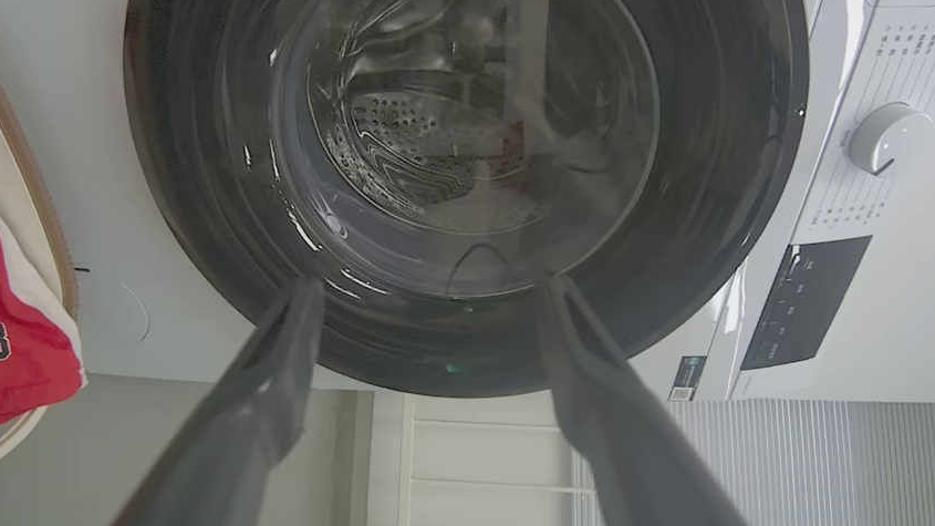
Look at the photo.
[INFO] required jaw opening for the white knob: 57mm
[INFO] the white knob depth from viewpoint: 409mm
